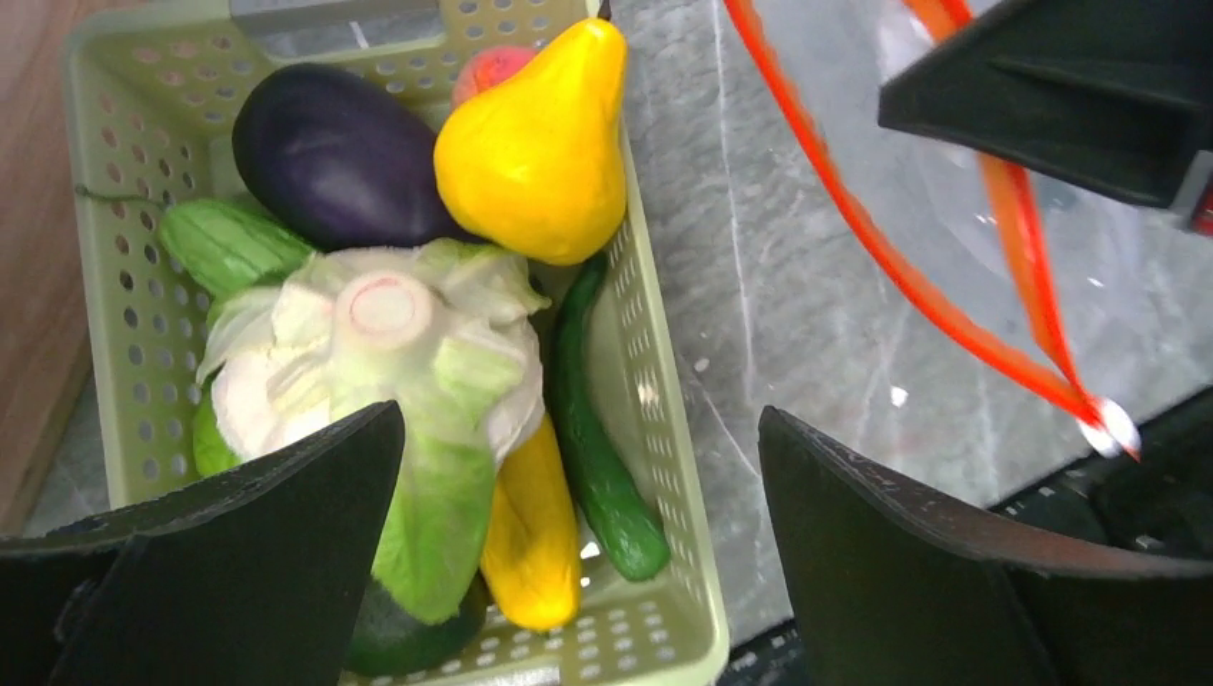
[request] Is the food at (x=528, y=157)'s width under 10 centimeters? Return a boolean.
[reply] True
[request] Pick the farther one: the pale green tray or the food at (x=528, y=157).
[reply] The pale green tray
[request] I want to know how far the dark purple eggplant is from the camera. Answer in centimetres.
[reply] 24.8 centimeters
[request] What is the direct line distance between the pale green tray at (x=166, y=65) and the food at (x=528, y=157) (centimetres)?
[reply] 17.4 centimeters
